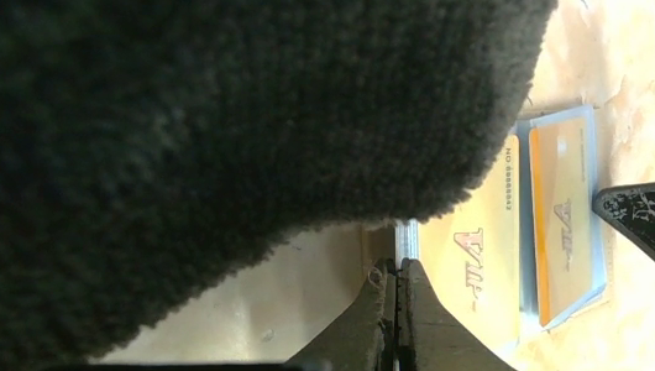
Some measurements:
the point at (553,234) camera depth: 22.5 cm.
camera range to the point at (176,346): 15.0 cm.
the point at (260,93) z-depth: 3.9 cm.
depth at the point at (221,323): 15.7 cm.
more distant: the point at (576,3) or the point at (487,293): The point at (576,3).
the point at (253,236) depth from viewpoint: 5.2 cm.
